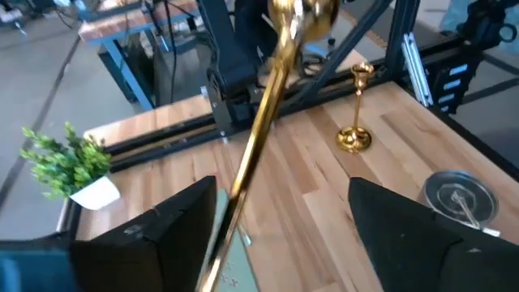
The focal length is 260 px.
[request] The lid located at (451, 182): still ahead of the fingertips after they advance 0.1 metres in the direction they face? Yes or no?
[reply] Yes.
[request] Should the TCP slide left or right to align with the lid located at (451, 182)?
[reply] Right.
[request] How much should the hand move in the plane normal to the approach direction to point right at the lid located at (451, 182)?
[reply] 0.230 metres to the right, 0.098 metres down.
